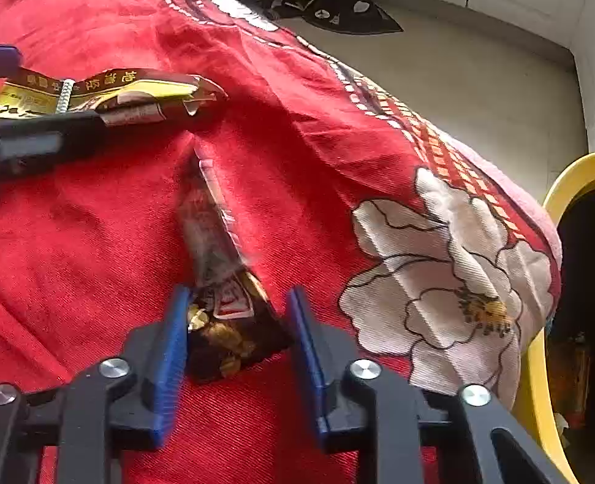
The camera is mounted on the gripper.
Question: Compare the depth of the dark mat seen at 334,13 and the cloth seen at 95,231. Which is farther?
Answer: the dark mat

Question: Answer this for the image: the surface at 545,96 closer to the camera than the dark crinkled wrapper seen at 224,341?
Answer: no

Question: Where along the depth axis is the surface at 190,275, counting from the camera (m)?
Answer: 0.126m

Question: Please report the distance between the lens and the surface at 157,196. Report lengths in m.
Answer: 0.139m

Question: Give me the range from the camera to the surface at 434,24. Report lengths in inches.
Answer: 44.8in

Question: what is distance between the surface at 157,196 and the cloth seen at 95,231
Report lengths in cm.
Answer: 2.9cm

